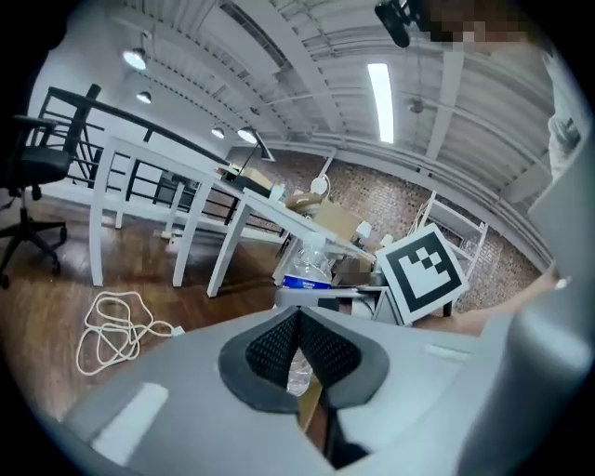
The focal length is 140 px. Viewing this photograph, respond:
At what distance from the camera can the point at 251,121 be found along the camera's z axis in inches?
154.72

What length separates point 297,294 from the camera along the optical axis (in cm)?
15.2

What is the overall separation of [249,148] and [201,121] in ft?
7.163

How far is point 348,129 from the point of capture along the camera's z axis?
2.546 meters

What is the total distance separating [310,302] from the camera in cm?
14.4

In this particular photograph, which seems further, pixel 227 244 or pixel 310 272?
pixel 227 244

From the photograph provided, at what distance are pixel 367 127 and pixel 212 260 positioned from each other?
11.277ft

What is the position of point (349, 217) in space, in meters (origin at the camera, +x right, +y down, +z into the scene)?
(0.266, -0.103, 0.674)

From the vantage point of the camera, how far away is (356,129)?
241.3 cm

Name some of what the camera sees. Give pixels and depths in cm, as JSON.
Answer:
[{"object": "bottle", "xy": [306, 264], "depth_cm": 18.6}]

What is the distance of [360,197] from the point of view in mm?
2599

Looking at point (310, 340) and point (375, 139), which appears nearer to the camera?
point (310, 340)

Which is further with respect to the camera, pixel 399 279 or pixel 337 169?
pixel 337 169

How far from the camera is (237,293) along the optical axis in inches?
40.71

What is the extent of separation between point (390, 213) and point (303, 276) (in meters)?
2.751

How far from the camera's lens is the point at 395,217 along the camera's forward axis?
7.250 ft

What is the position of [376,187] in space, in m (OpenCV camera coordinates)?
(1.572, -0.991, 2.450)

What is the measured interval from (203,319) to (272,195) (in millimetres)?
863
